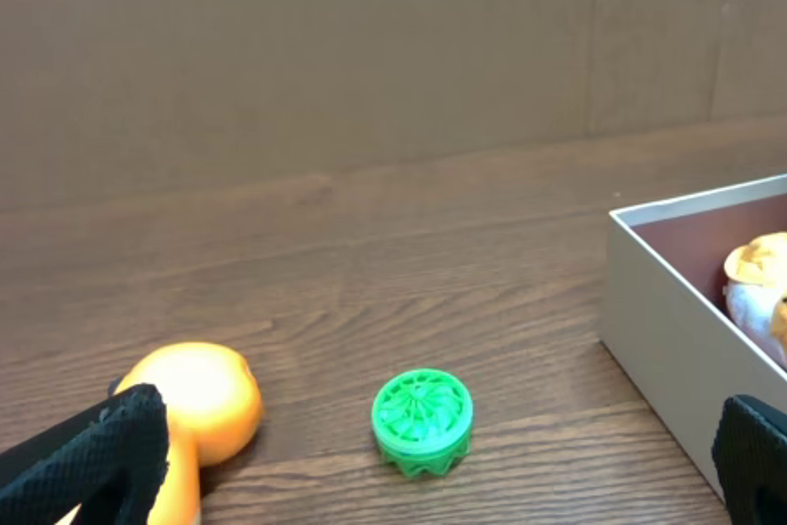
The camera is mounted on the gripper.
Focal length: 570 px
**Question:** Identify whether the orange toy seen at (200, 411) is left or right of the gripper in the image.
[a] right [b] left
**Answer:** b

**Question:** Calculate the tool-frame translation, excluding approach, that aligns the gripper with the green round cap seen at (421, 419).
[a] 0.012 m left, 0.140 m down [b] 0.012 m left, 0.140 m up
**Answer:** a

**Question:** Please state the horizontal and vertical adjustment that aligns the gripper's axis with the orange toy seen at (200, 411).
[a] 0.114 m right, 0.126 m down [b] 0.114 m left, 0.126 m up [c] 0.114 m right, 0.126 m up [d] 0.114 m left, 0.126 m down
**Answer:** d

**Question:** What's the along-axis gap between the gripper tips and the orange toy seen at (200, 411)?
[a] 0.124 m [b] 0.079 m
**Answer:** a

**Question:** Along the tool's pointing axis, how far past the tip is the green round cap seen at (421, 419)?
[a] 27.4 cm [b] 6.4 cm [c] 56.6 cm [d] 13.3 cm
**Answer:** d

